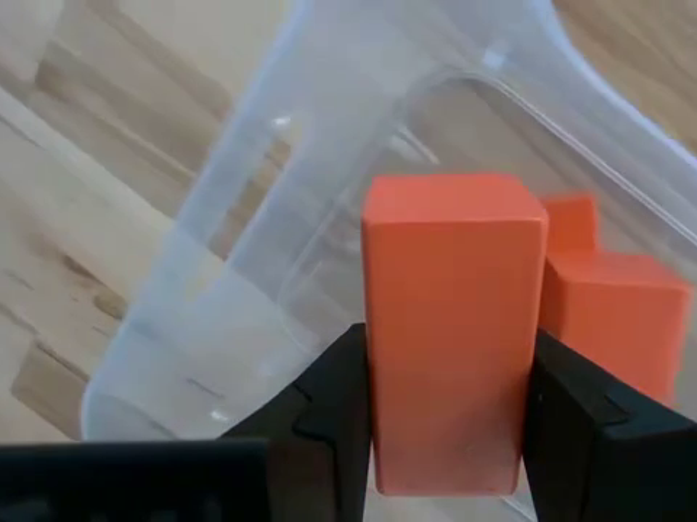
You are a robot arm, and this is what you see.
point (559, 39) distance from viewpoint: 0.13m
lens-to-point (44, 126) distance: 0.19m
depth order point (279, 135) vs point (240, 386) - farther: Point (240, 386)
point (9, 282) compared to point (652, 219), nearer: Point (652, 219)
distance point (9, 282) to point (240, 386): 0.11m
viewer distance to point (320, 150): 0.16m
3D dist point (652, 219) to point (559, 39): 0.06m
direct distance point (279, 135)–point (44, 126): 0.10m
